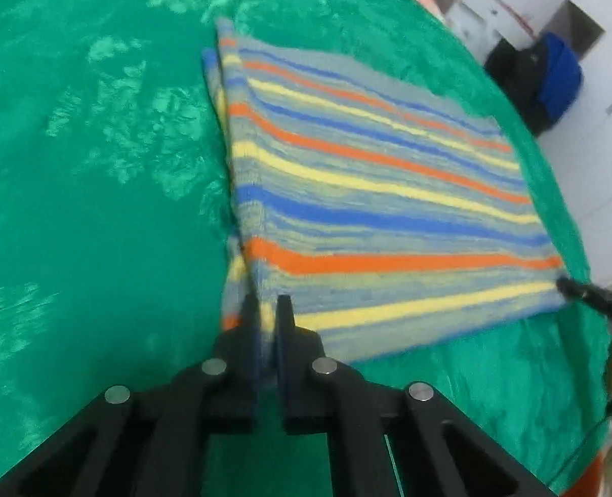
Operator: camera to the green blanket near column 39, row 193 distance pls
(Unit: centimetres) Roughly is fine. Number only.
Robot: 10
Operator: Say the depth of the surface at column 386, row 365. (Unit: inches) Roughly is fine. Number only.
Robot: 6
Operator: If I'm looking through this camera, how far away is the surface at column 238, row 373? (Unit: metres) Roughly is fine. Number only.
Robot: 0.08
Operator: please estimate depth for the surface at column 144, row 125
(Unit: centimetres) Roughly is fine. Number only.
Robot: 14
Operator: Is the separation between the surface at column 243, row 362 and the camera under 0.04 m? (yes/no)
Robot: No
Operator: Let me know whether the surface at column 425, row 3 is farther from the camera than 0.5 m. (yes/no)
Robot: Yes
